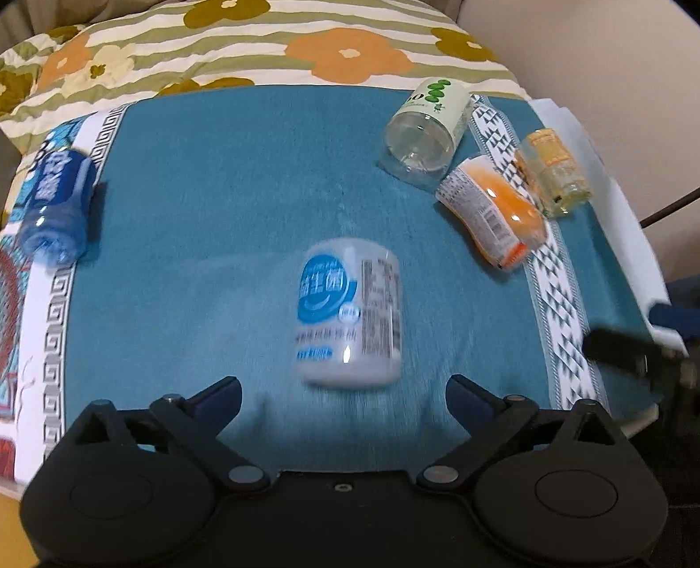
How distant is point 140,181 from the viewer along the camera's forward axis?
0.818ft

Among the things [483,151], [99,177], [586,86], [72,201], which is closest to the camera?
[72,201]

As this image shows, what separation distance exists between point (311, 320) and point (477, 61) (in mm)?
886

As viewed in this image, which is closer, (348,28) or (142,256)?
(142,256)

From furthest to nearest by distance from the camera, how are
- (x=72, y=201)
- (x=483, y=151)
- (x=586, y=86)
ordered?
(x=586, y=86) > (x=483, y=151) > (x=72, y=201)

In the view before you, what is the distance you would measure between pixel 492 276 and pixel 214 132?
0.947ft

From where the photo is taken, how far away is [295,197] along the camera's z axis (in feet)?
0.860

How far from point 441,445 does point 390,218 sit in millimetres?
180

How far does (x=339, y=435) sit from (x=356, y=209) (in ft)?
0.568

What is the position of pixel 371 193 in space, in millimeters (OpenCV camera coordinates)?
(18, -77, 274)

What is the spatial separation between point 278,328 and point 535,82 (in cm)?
104.4

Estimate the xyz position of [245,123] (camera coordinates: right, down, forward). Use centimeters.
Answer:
(-10.1, -16.0, 28.8)

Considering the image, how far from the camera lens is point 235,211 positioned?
0.821ft

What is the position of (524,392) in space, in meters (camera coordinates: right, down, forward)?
(0.141, 0.085, 0.229)

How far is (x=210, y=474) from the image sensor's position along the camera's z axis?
58 mm

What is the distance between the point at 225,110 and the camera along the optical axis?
0.292 metres

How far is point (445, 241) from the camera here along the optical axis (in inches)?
10.56

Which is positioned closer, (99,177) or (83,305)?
(83,305)

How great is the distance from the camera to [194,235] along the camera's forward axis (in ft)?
0.780

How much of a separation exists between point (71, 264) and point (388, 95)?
0.364 m

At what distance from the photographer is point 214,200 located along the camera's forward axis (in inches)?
9.91

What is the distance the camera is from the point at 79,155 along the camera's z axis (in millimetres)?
192

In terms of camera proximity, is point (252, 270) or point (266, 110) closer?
point (252, 270)
